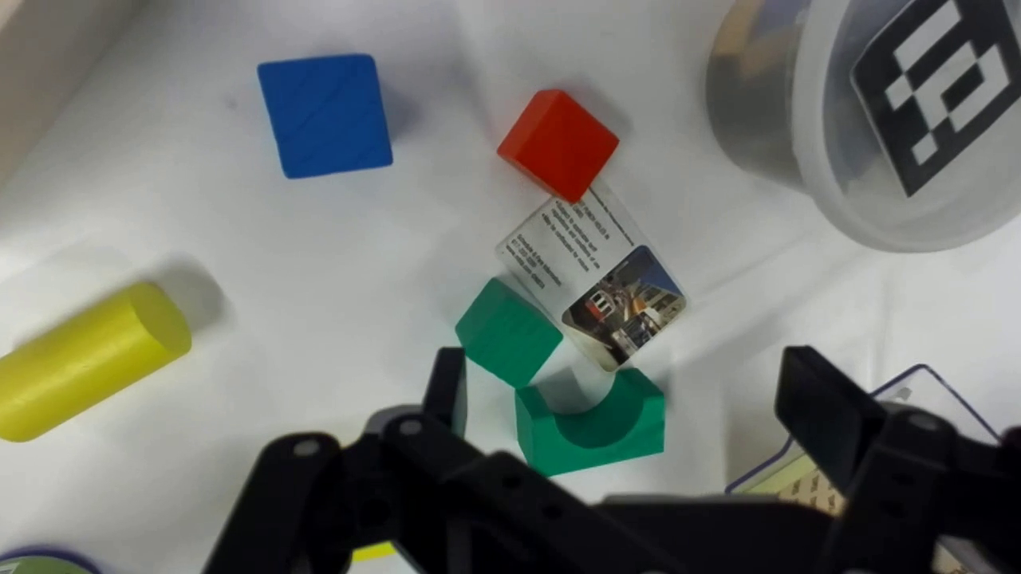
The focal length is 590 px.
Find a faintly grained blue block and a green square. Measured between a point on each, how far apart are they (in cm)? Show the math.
Faintly grained blue block: at (328, 118), depth ~ 15.9 cm
Green square: at (507, 333), depth ~ 22.3 cm
Offset across the image ~ 7.9 cm
Depth offset = 22.3 - 15.9 = 6.4 cm
Distance = sqrt(offset across the image**2 + depth offset**2) = sqrt(7.9**2 + 6.4**2) = 10.2 cm
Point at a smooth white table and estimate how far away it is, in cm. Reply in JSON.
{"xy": [335, 263], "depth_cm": 22.9}
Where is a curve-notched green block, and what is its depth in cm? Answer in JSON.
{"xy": [594, 434], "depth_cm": 25.7}
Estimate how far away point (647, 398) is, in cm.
24.9
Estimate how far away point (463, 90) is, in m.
0.220
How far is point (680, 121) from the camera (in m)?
0.244
